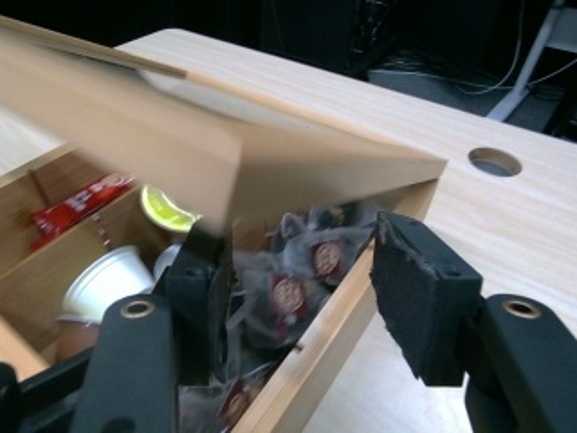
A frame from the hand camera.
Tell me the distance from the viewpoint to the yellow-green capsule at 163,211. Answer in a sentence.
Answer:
In this image, the depth of the yellow-green capsule at 163,211 is roughly 22.7 cm.
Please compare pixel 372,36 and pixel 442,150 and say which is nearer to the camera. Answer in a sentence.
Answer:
Measured from the camera, the closer of pixel 372,36 and pixel 442,150 is pixel 442,150.
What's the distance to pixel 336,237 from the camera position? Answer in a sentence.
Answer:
Pixel 336,237 appears at a camera distance of 21.8 cm.
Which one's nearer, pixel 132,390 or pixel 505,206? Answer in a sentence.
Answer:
Checking pixel 132,390 against pixel 505,206, the one with less depth is pixel 132,390.
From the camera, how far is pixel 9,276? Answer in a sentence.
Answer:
In this image, the depth of pixel 9,276 is roughly 18.8 cm.
